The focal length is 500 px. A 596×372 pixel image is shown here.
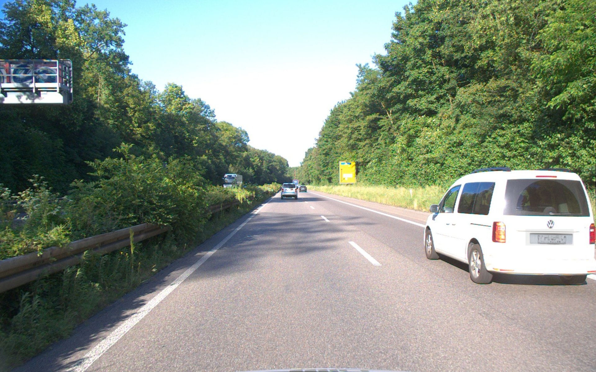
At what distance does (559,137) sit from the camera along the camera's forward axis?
21581mm

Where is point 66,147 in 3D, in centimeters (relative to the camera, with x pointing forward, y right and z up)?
(4481, -2109, 302)

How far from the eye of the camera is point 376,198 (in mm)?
48628

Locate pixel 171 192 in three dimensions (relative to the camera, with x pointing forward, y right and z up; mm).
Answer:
(11246, -2950, -203)

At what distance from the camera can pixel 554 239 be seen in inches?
260

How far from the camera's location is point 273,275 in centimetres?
868

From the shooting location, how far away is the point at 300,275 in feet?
28.4

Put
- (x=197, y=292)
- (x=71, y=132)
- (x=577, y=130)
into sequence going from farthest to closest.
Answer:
(x=71, y=132)
(x=577, y=130)
(x=197, y=292)

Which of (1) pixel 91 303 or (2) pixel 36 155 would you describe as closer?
(1) pixel 91 303

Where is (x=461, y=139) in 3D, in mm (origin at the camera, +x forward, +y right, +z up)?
(35767, 11293, 2996)

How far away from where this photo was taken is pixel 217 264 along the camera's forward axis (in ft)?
32.1

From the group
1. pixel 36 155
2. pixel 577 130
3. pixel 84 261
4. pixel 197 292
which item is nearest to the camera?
pixel 84 261

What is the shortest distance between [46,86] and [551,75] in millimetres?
21458

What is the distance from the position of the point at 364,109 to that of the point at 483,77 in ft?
138

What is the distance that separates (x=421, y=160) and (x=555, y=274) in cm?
3580

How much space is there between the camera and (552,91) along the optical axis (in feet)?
69.7

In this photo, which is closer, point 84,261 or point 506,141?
point 84,261

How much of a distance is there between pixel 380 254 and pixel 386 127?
6257 centimetres

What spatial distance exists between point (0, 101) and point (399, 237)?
19028 mm

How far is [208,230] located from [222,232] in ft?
3.90

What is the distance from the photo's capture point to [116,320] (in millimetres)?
5654

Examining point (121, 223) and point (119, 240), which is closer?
point (119, 240)

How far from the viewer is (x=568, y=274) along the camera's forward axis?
21.4ft
